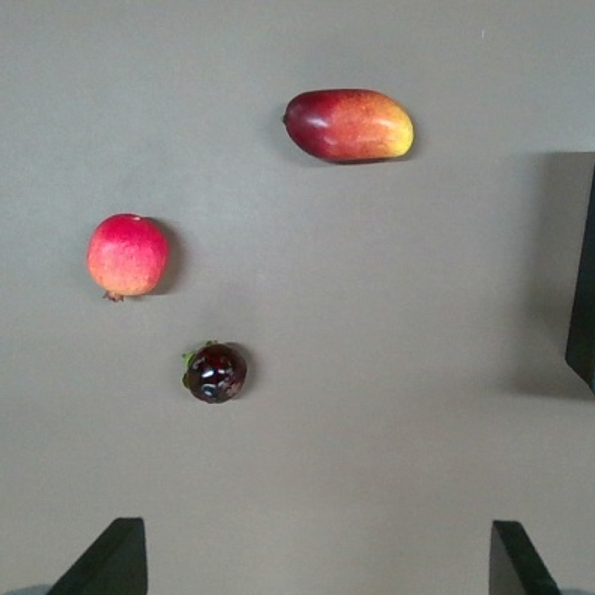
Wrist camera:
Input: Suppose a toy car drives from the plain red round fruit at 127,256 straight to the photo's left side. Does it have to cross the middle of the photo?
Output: no
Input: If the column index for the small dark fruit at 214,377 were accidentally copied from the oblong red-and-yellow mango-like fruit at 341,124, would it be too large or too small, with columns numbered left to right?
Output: too large
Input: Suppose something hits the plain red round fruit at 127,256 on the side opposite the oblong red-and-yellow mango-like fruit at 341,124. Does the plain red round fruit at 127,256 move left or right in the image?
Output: right
